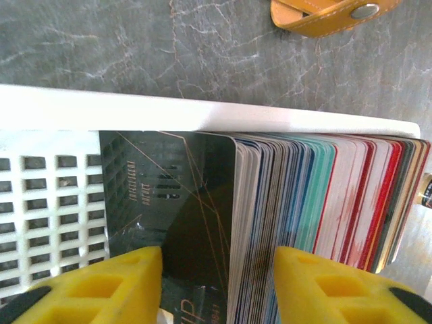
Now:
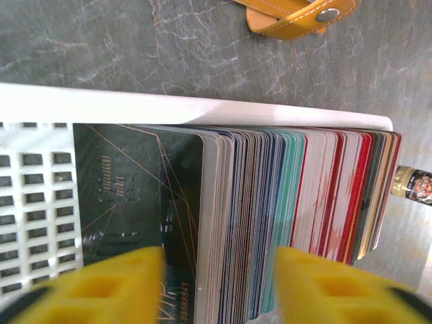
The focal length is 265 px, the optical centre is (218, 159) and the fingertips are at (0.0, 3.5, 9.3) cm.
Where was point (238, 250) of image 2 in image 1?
[257, 269]
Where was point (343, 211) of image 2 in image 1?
[366, 225]
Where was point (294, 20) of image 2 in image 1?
[326, 16]
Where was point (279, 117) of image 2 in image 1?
[306, 124]
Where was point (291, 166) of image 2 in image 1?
[319, 179]
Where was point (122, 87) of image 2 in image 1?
[134, 85]
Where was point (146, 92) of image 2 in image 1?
[162, 92]
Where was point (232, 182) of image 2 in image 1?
[256, 198]
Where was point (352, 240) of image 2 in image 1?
[372, 255]
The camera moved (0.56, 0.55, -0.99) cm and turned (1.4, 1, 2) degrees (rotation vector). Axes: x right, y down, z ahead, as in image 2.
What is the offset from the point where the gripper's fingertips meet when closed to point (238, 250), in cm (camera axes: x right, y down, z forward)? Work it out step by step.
In image 1: (257, 269)
Lens distortion: small
Corrected for the turn = (257, 269) rotated by (-1.4, -1, -2) degrees = (257, 275)
Parallax in y = 275 − 250 = 25 px
Pixels from centre = 275 − 159 = 116 px
Depth = (focal length × move down − pixels from centre × move ahead) ÷ parallax = (265 × 0.55 − 116 × (-0.99)) ÷ 25 = (145.75 − (-114.84)) ÷ 25 = 260.59 ÷ 25 = 10.4 cm
Right of the camera = (x − centre x) × depth ÷ focal length = (238 − 218) × 10.4 ÷ 265 = 0.8 cm
Down from the camera = (y − centre y) × depth ÷ focal length = (250 − 159) × 10.4 ÷ 265 = 3.6 cm
From the fingertips = (right, down, depth) − fingertips = (0.8, 3.6, 10.4) − (0.0, 3.5, 9.3) = (0.8, 0.1, 1.1) cm
Is that point where the fingertips would close? maybe
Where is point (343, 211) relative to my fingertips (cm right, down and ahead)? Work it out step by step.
In image 1: (366, 225)
Lens distortion: small
Corrected for the turn = (366, 225) rotated by (-1.4, -1, -2) degrees = (363, 226)
Parallax in x = 363 − 343 = 20 px
Pixels from centre = 363 − 218 = 145 px
Depth = (focal length × move right − pixels from centre × move ahead) ÷ parallax = (265 × 0.56 − 145 × (-0.99)) ÷ 20 = (148.4 − (-143.55)) ÷ 20 = 291.95 ÷ 20 = 14.6 cm
Right of the camera = (x − centre x) × depth ÷ focal length = (343 − 218) × 14.6 ÷ 265 = 6.9 cm
Down from the camera = (y − centre y) × depth ÷ focal length = (211 − 159) × 14.6 ÷ 265 = 2.9 cm
From the fingertips = (right, down, depth) − fingertips = (6.9, 2.9, 14.6) − (0.0, 3.5, 9.3) = (6.9, -0.6, 5.3) cm
Is that point where the fingertips would close? no
